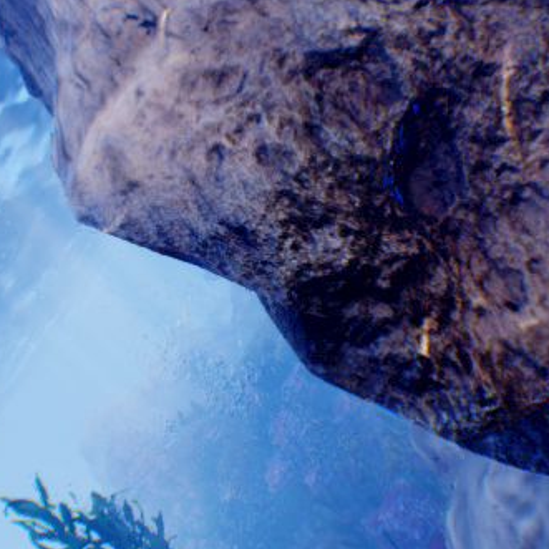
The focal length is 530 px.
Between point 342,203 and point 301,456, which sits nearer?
point 342,203

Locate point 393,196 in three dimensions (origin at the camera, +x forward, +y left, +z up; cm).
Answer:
(287, -62, 43)

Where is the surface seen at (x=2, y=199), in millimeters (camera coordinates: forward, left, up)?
(17324, 9455, 2612)

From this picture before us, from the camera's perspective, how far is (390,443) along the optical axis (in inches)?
491

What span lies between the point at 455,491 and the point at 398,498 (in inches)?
219

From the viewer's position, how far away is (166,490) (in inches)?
821

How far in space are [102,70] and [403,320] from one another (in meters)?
2.42

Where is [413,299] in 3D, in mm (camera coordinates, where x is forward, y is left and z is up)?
(2694, -662, -108)

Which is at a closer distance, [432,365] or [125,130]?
[432,365]

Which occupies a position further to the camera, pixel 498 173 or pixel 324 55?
pixel 498 173

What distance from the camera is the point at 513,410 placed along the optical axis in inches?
109

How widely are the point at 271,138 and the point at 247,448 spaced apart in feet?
51.6

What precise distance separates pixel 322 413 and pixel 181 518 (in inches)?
331

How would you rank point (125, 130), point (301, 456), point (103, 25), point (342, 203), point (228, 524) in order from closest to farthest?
point (342, 203)
point (125, 130)
point (103, 25)
point (301, 456)
point (228, 524)

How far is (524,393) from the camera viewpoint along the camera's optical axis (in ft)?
9.07

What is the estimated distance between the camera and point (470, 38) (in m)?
2.94

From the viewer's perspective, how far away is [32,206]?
2082cm

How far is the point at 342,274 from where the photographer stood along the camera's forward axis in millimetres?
2621

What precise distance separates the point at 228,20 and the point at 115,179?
3.76 ft

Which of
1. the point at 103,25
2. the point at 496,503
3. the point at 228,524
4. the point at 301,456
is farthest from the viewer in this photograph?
the point at 228,524

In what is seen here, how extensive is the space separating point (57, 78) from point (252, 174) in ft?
6.81

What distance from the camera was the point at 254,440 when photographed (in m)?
17.2

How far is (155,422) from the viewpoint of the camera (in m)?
32.3
